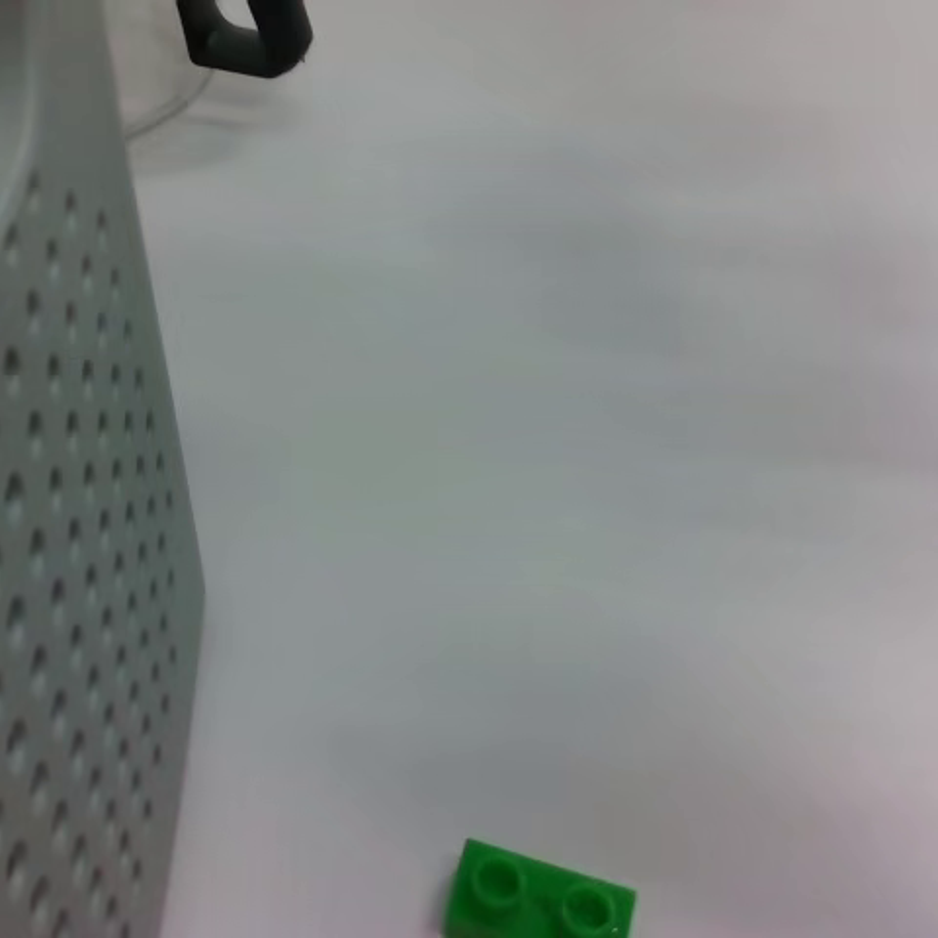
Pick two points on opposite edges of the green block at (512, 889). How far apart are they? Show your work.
Real span ≈ 3.2 cm
Edges: (448, 889), (630, 889)
Apparent span = 630 − 448 = 182 px
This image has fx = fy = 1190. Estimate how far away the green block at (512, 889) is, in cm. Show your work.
Distance from the camera = focal length × real span ÷ apparent span = 1190 × 3.2 ÷ 182 = 20.9 cm
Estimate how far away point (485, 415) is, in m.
0.302
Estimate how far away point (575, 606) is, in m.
0.260
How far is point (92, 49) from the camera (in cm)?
16.1
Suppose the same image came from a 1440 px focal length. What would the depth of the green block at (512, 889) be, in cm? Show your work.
Distance from the camera = focal length × real span ÷ apparent span = 1440 × 3.2 ÷ 182 = 25.3 cm
